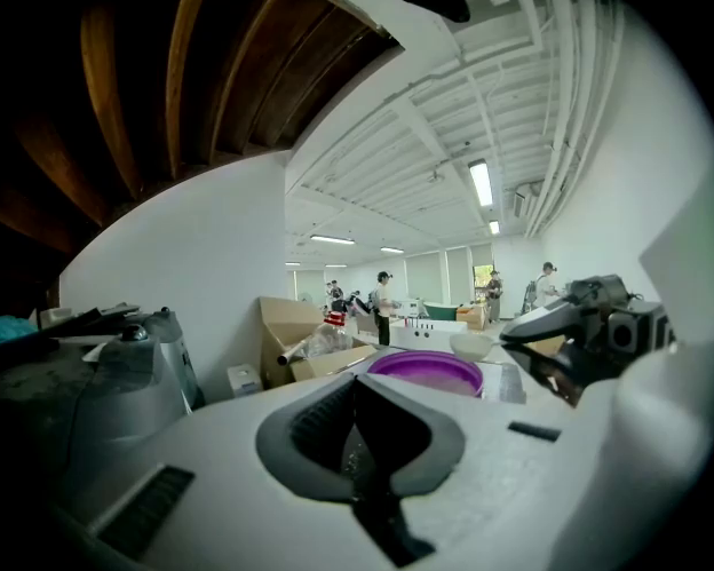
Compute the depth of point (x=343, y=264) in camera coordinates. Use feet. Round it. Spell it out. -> nineteen feet
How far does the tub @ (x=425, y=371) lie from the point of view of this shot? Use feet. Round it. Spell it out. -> one foot
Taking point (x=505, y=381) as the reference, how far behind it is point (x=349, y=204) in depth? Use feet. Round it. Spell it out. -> eight feet
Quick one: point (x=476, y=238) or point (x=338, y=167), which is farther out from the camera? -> point (x=476, y=238)
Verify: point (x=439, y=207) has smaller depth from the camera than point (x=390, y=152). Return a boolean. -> false
